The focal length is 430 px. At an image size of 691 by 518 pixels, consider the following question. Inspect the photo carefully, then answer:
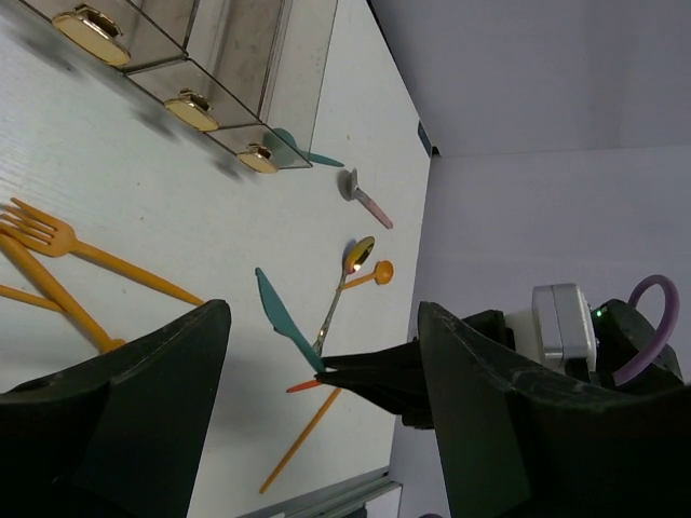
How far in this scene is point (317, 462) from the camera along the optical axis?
0.571 metres

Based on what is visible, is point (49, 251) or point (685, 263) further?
point (685, 263)

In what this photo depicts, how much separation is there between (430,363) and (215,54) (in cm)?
34.8

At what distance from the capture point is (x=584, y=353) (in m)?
0.220

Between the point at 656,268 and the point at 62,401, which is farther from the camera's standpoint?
the point at 656,268

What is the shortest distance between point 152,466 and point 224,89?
261mm

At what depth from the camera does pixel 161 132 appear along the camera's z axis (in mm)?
326

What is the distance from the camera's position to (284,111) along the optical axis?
435mm

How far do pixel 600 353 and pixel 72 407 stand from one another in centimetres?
31.1

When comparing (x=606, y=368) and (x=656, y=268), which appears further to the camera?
(x=656, y=268)

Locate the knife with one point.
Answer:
(283, 316)

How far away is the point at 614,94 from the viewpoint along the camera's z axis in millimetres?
740

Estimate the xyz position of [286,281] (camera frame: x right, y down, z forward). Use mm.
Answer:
(-58, 21, 486)

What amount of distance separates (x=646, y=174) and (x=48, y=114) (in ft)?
3.242

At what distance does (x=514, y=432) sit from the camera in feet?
0.222

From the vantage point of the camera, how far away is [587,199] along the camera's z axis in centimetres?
87.3

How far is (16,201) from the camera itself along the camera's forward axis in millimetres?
239

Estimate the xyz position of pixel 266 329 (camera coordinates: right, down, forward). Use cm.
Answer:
(-7.7, 7.2, 45.7)
